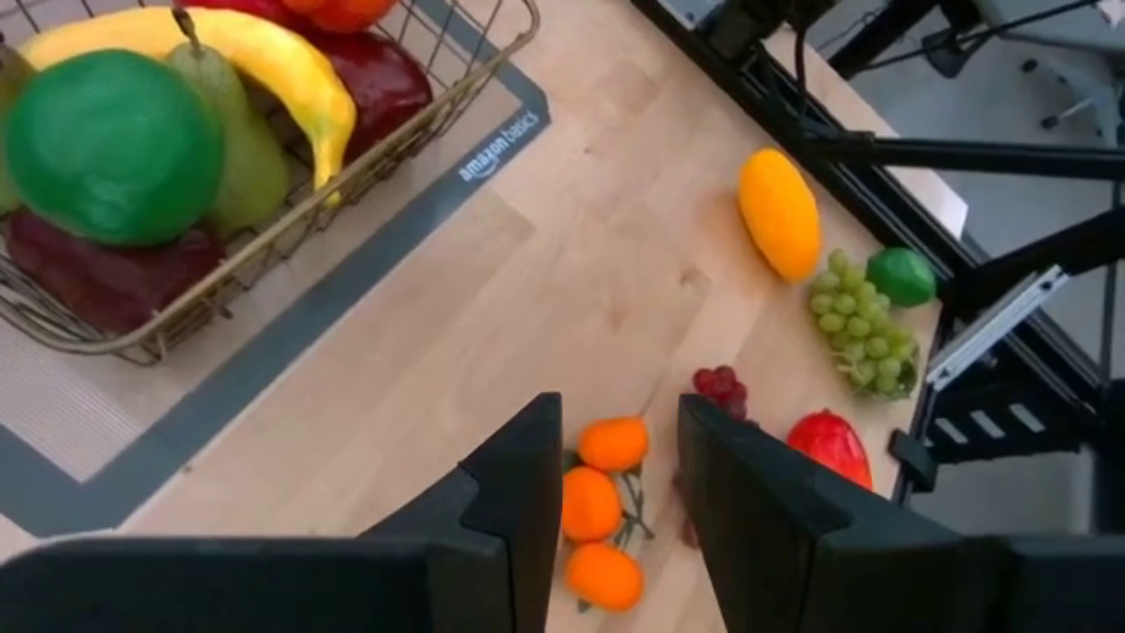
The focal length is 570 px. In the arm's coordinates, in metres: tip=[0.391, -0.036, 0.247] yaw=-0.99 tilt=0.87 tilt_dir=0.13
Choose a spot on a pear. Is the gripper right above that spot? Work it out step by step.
Pear: pixel (246, 148)
Going straight down, the gripper lands at: (382, 515)
Gap right in the picture ≈ -0.101 m
Gap up in the picture ≈ 0.168 m
Picture right, in the arm's axes = (cos(yaw), sin(yaw)) = (cos(-0.99), sin(-0.99)) = (0.549, -0.836)
Picture up, in the arm's axes = (-sin(yaw), cos(yaw)) = (0.836, 0.549)
Move = gap right × picture right + gap up × picture up = -0.101 × (0.549, -0.836) + 0.168 × (0.836, 0.549) = (0.085, 0.177) m
Goal = tip + move = (0.391, -0.036) + (0.085, 0.177) = (0.476, 0.141) m
Distance to move = √(0.085² + 0.177²) = 0.196 m
Lined up (within 0.02 m)? 0.196 ≥ 0.02, so no
